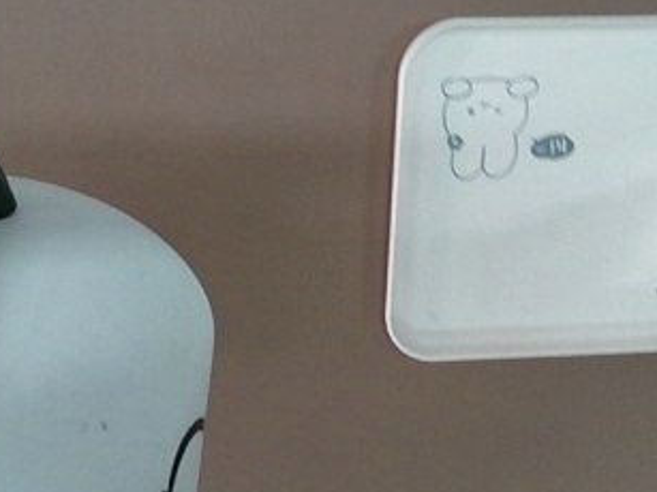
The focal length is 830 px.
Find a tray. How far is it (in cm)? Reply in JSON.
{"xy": [551, 133], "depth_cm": 51.2}
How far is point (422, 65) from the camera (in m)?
0.49
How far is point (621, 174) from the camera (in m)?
0.52
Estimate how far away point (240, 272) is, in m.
0.53
